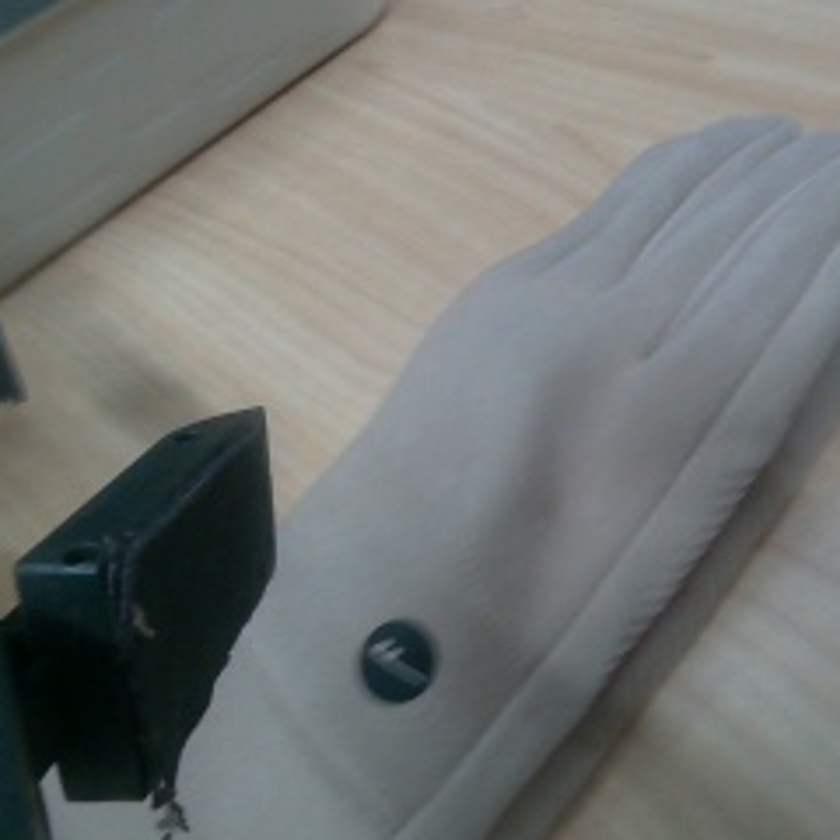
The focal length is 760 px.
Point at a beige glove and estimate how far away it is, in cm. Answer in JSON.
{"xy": [523, 505], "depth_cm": 15.7}
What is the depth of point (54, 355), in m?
0.26
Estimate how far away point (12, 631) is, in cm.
6.5
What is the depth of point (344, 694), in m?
0.14
